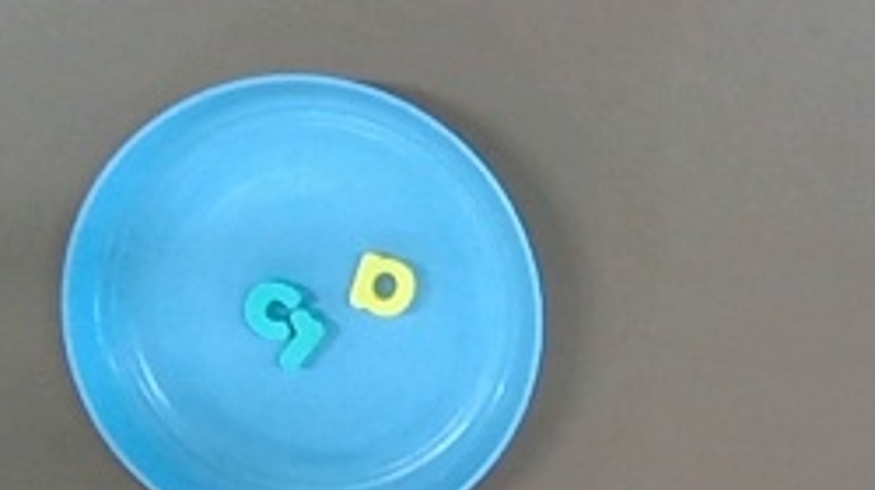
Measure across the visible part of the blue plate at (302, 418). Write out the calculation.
Actual span ≈ 19.6 cm
Edge pixels: (64, 311), (540, 311)
Span in pixels = 540 - 64 = 476 px
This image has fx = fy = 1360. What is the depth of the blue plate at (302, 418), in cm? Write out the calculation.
Depth = focal length · actual span / span in pixels = 1360 · 19.6 / 476 = 56.0 cm
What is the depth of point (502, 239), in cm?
56.0
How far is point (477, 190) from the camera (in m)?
0.556
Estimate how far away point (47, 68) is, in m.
0.566
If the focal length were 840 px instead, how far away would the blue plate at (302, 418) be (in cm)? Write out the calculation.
Depth = focal length · actual span / span in pixels = 840 · 19.6 / 476 = 34.6 cm
